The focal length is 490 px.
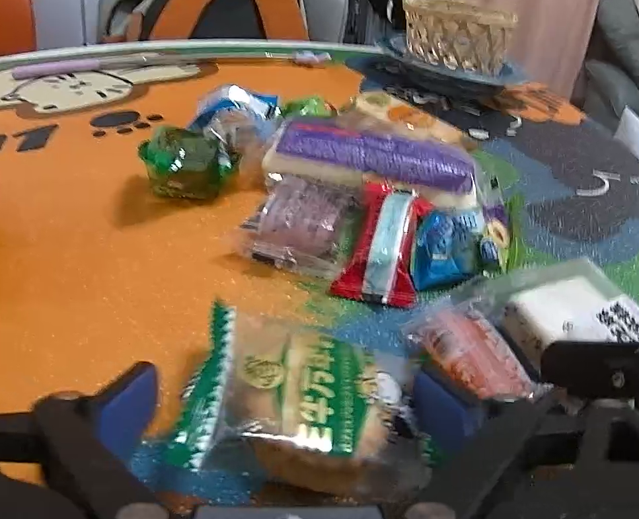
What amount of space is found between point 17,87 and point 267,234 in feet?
1.128

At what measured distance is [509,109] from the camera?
1.431ft

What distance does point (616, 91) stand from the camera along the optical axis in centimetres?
163.2

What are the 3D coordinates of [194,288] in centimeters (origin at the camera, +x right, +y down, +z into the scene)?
(-5.2, 1.2, 20.0)

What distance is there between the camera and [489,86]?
1.360ft

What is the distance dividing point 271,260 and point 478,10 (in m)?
0.420

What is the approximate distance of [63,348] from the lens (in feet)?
0.542

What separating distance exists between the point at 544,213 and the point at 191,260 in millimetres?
210

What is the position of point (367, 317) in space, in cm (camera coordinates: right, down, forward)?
(2.0, 2.3, 19.9)

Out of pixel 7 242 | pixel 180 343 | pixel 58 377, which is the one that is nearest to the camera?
pixel 58 377

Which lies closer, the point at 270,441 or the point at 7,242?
the point at 270,441

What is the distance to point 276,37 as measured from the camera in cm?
71.9

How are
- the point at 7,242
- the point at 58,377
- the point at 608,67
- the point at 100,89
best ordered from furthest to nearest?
1. the point at 608,67
2. the point at 100,89
3. the point at 7,242
4. the point at 58,377

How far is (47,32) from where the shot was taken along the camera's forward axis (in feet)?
3.058

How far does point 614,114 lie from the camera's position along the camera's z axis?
1.634 meters

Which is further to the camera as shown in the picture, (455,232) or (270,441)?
(455,232)

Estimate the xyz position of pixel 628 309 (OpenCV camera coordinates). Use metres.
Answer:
(0.126, 0.021, 0.172)

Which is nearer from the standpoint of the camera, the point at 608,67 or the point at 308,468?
the point at 308,468

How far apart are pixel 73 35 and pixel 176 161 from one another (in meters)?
1.013

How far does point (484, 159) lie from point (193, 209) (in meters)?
0.209

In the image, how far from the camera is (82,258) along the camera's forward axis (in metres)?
0.206

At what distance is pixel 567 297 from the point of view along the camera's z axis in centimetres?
18.0

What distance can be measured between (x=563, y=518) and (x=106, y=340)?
16.2cm
